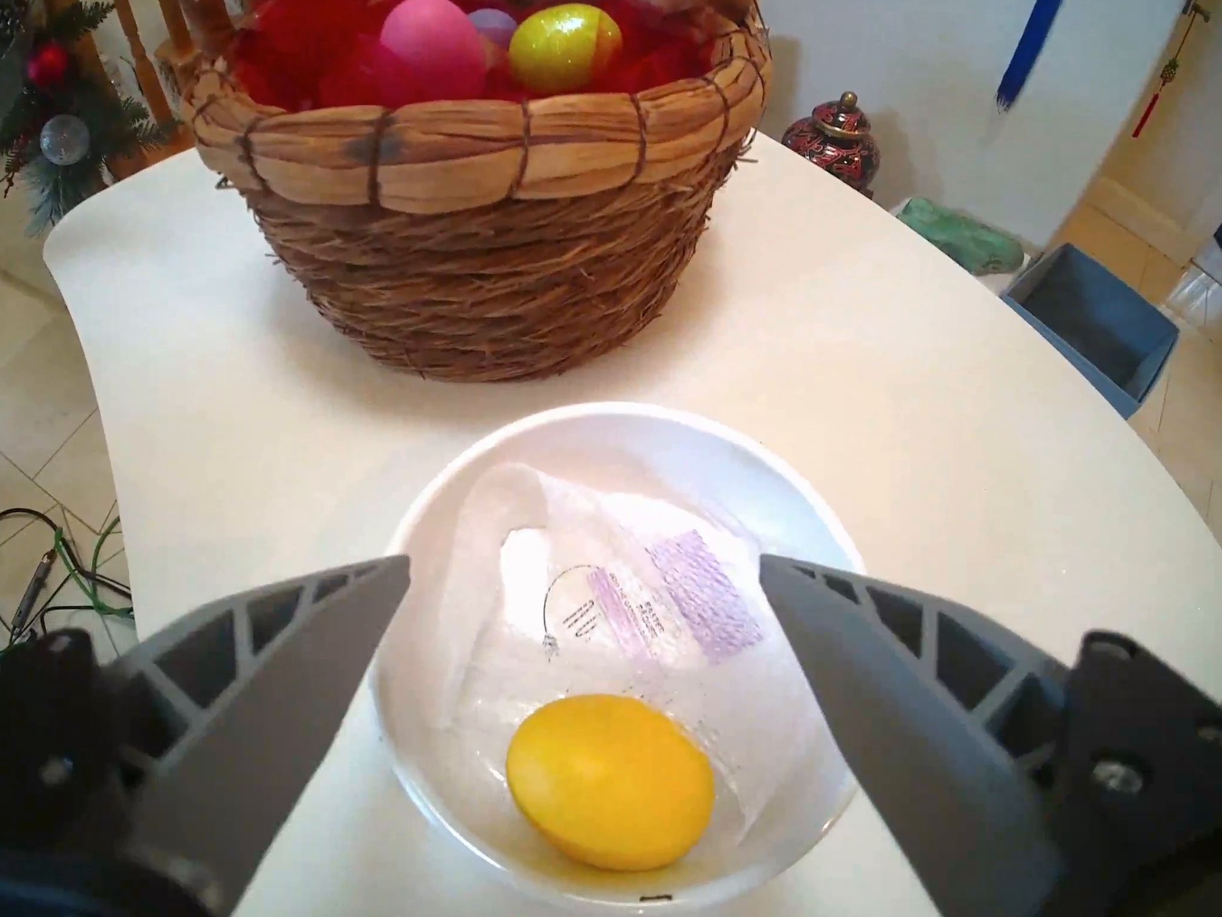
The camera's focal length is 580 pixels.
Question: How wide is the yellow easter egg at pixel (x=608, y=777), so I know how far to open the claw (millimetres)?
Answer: 50

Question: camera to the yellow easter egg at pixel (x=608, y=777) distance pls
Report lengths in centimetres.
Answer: 12.6

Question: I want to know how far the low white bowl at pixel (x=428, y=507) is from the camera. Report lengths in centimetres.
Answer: 16.6

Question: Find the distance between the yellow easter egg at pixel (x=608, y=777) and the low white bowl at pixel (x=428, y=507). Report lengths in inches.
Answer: 3.4

